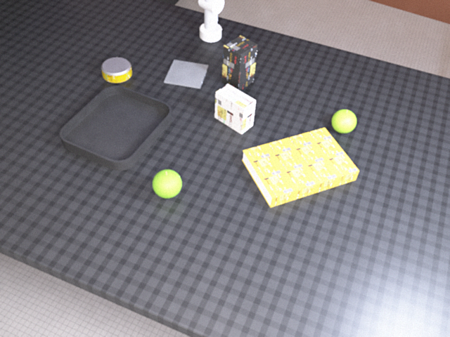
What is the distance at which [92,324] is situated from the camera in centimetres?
183.8

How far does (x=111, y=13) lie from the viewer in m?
1.636

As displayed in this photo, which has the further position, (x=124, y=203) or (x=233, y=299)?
(x=124, y=203)

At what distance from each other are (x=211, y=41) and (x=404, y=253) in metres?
0.888

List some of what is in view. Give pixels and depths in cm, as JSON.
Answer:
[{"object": "can", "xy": [116, 70], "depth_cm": 137.2}, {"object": "tray", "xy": [117, 127], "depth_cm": 126.3}]

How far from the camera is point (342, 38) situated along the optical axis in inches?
126.87

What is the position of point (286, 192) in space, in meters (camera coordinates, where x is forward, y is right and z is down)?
(1.101, 0.141, 0.054)

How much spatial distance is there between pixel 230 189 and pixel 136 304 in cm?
35.1

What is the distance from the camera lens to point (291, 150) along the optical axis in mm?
1190

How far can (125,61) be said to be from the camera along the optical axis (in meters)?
1.403

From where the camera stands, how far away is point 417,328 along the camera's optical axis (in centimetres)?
93.1

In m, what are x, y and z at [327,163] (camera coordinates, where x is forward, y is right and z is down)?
(1.165, 0.248, -0.011)

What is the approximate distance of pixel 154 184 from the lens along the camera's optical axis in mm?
1086

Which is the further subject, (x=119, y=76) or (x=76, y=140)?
(x=119, y=76)

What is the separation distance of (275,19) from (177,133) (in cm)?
234.5

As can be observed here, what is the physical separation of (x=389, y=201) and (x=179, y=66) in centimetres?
72.1

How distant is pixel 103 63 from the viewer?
4.568ft

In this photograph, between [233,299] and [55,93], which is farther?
[55,93]
